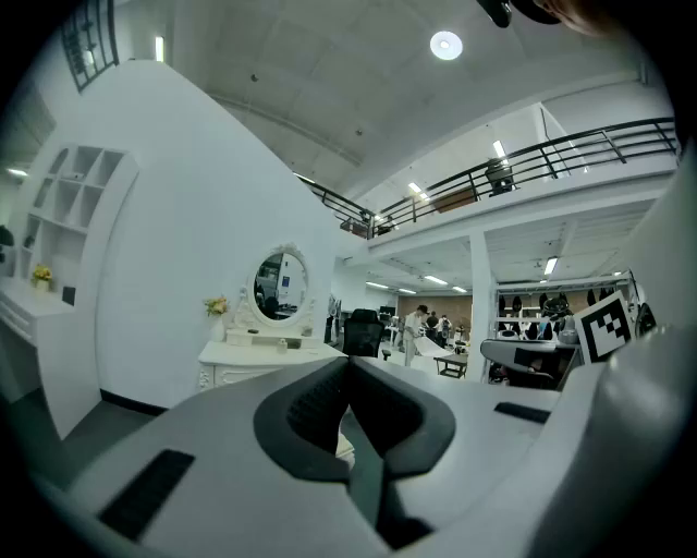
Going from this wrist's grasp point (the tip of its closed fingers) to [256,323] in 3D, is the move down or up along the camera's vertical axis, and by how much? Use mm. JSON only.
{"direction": "down", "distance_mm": 321}

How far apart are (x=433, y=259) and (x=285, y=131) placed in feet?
19.50

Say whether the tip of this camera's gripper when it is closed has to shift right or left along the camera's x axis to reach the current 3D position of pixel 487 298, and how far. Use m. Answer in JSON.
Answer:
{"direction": "right", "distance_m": 1.967}

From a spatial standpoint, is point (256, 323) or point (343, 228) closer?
point (256, 323)

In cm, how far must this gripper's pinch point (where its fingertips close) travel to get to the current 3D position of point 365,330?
212.0

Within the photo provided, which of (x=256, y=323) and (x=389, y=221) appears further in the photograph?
(x=389, y=221)

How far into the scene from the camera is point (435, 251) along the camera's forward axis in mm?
3402

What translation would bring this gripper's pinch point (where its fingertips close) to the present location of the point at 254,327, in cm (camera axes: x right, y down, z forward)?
(-76.6, 35.5, 110.3)

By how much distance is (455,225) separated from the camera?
248.3 cm

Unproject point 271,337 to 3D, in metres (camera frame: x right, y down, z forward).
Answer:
(-0.599, 0.475, 1.200)

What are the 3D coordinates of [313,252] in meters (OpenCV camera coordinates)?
(-0.338, -0.247, 1.594)

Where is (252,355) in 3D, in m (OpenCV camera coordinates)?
(-0.613, 0.505, 0.920)

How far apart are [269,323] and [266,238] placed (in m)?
0.73

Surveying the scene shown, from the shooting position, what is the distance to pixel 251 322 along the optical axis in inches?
47.38

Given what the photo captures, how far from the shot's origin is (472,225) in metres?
2.23

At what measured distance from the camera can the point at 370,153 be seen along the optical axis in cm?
473.5

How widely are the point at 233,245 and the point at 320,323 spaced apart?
3.422ft

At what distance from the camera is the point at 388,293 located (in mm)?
6057

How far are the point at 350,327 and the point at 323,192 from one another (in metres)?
3.27

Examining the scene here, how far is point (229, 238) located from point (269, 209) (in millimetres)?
439

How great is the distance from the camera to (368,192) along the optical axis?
20.130 ft

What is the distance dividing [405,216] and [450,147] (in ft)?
8.68

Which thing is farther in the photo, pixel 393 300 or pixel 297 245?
pixel 393 300

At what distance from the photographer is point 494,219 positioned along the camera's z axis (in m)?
1.92

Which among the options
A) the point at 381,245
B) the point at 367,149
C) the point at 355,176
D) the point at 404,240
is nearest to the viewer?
the point at 404,240

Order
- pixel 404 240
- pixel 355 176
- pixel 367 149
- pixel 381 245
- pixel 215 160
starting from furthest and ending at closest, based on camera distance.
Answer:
pixel 355 176
pixel 367 149
pixel 381 245
pixel 404 240
pixel 215 160

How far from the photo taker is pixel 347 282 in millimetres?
5361
